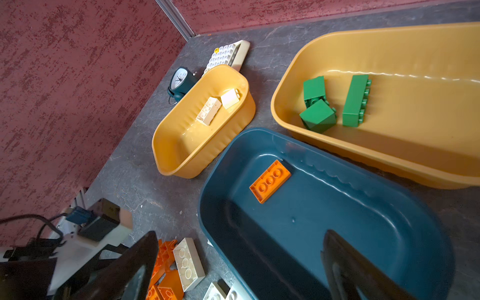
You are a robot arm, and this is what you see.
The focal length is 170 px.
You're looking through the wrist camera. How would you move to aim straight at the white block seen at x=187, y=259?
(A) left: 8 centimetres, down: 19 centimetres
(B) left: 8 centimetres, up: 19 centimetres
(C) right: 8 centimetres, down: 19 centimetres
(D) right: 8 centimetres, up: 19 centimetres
A
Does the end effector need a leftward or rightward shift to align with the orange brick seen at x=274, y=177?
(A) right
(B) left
A
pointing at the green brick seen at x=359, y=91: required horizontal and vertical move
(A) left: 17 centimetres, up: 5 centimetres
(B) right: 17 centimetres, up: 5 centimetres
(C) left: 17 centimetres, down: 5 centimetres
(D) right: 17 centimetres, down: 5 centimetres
B
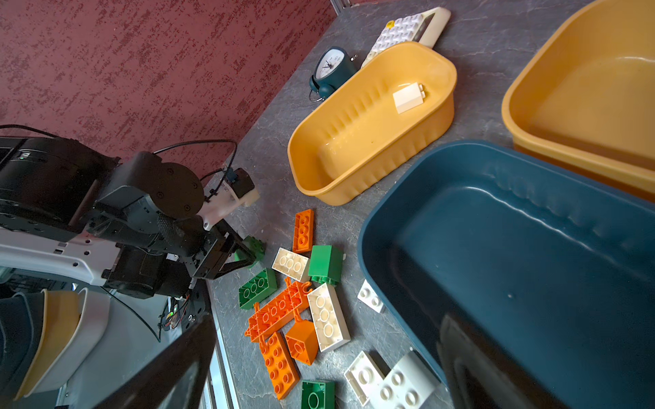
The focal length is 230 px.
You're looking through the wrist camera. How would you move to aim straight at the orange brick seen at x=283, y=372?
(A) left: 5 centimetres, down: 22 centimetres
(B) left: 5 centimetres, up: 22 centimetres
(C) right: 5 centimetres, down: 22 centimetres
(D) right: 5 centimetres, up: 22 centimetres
A
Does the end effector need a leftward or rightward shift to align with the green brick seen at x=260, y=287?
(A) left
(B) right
A
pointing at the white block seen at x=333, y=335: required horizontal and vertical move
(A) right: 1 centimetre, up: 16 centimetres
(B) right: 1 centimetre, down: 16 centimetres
B
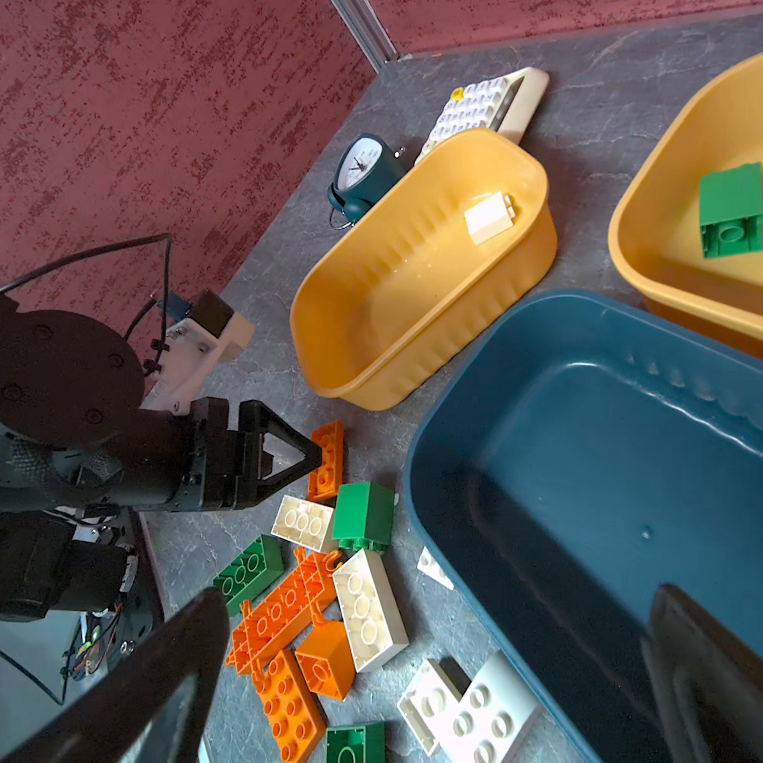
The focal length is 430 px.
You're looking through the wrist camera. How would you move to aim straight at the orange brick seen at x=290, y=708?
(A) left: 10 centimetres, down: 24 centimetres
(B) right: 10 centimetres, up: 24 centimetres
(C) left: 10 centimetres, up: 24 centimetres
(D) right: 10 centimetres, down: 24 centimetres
A
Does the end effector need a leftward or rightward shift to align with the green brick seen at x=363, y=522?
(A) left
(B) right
A
